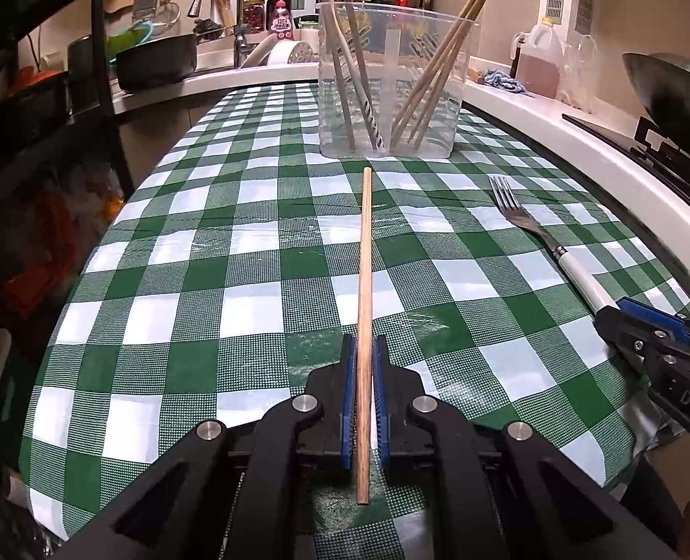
Seen from the camera, the green checked tablecloth at <244, 262> lies at a depth of 6.7 in.
From where the picture was taken, the single wooden chopstick at <365, 262> is about 6.6 in away.
The image puts the oil jug at <539, 61> at a depth of 21.4 in.
